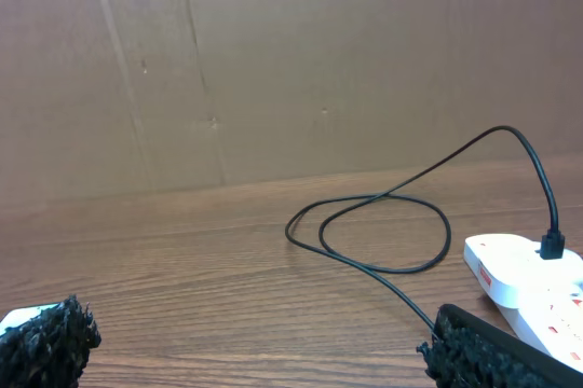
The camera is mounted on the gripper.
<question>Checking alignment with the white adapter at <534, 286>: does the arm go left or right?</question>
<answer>Hmm, right.</answer>
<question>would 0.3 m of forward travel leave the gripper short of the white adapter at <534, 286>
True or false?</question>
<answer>False.</answer>
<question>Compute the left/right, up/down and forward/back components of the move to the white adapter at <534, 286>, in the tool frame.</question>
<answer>Move 0.207 m right, 0.105 m down and 0.143 m forward.</answer>
